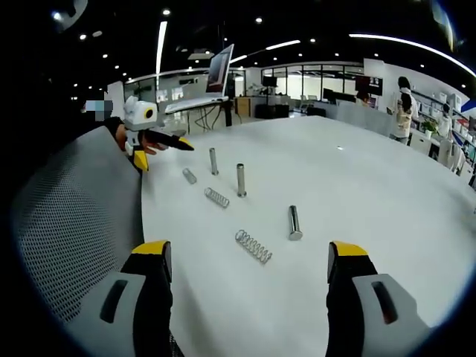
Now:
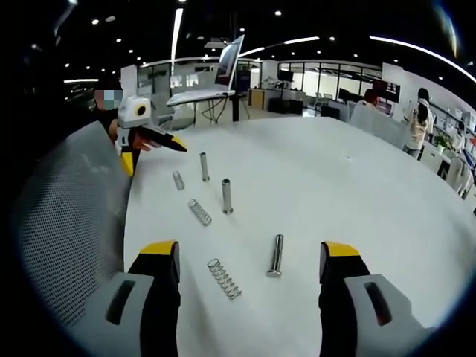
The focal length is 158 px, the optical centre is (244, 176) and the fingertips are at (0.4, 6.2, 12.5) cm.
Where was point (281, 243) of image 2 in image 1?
[295, 211]
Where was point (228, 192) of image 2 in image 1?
[242, 175]
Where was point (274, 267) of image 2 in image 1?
[294, 229]
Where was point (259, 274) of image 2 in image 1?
[283, 239]
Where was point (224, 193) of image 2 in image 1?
[239, 176]
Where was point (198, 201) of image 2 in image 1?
[214, 189]
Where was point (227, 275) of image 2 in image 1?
[255, 242]
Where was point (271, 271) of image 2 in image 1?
[293, 233]
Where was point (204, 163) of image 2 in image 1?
[214, 158]
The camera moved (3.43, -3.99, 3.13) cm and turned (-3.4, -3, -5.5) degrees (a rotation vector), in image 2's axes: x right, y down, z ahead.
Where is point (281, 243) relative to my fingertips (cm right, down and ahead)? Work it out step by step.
Same point in image 1: (295, 211)
Lens distortion: too large to triangulate
Depth: about 19.1 cm
Right of the camera: about 4.9 cm
Down from the camera: about 8.9 cm
From the fingertips = (right, down, depth) - fingertips = (4.9, 8.9, 19.1) - (0.4, 6.2, 12.5) = (4.5, 2.7, 6.6) cm
Between the fingers? no
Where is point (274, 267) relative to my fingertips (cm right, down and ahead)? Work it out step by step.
Same point in image 1: (294, 229)
Lens distortion: too large to triangulate
Depth: about 15.9 cm
Right of the camera: about 3.4 cm
Down from the camera: about 10.6 cm
From the fingertips = (right, down, depth) - fingertips = (3.4, 10.6, 15.9) - (0.4, 6.2, 12.5) = (3.0, 4.4, 3.4) cm
Between the fingers? no
